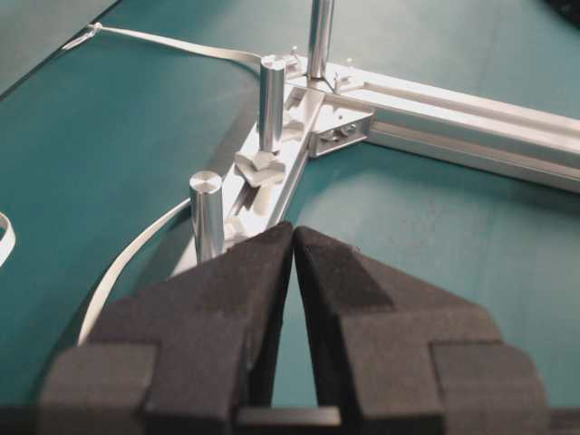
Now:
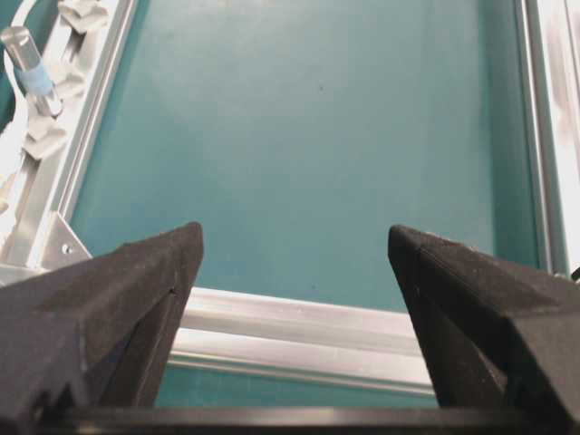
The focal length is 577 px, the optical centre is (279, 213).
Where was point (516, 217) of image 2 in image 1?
out of view
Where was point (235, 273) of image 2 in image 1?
out of view
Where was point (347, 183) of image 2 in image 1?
out of view
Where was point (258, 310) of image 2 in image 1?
out of view
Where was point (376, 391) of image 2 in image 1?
out of view
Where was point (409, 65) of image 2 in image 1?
out of view
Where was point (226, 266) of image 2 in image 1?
out of view
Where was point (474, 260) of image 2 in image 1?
on the gripper
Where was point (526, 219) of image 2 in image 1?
out of view
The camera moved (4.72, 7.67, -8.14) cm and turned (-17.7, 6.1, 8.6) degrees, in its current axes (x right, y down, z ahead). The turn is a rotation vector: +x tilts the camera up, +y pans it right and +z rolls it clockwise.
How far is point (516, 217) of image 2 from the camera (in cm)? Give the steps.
In image 1: out of view, so can't triangulate
Depth ≈ 30.9 cm
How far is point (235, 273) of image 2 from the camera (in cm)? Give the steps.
In image 1: out of view, so can't triangulate
Depth ≈ 28.6 cm
